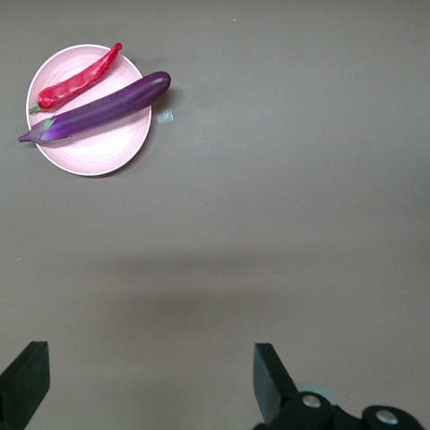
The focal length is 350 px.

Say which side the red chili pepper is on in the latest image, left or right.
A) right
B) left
B)

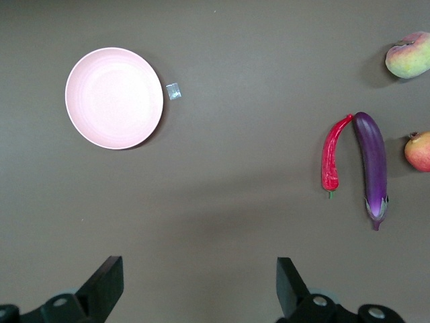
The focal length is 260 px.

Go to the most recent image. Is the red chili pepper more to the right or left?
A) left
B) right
B)

